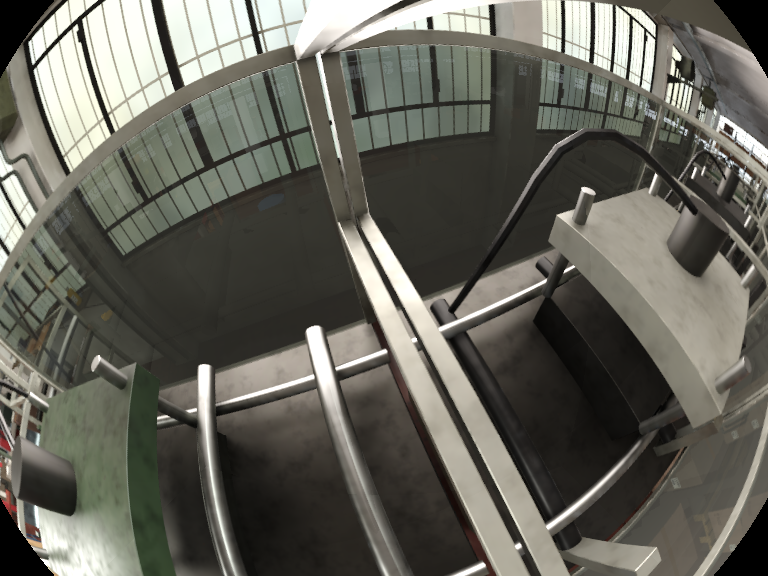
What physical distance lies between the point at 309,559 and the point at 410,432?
1.853 feet

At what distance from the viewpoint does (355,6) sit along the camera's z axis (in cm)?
8.9

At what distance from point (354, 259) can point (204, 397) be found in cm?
68.1

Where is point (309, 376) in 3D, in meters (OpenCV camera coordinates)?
(-0.235, 0.280, 0.779)

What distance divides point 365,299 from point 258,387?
1.825 ft

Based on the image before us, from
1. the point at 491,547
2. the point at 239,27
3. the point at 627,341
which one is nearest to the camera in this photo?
the point at 491,547

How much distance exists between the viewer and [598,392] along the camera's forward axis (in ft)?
2.107

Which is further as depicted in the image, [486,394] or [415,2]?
[486,394]

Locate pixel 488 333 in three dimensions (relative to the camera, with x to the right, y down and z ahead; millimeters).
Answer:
(405, 176, 958)

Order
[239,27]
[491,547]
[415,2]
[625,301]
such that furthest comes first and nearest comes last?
[239,27] → [625,301] → [491,547] → [415,2]

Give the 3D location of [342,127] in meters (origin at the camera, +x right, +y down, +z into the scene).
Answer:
(-0.092, -0.356, 0.506)

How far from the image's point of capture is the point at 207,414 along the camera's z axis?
2.102 feet

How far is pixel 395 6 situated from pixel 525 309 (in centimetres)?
110.8

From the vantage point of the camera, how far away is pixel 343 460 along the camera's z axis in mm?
542

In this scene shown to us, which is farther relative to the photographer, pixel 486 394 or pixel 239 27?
pixel 239 27

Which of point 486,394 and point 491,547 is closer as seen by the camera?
point 491,547

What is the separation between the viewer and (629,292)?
439 mm

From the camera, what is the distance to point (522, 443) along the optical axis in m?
0.582

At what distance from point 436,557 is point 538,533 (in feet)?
1.762

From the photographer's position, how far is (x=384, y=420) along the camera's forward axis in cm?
79.5

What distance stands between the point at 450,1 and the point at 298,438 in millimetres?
1025

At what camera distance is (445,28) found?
3.737ft

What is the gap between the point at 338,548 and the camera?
51.1 cm
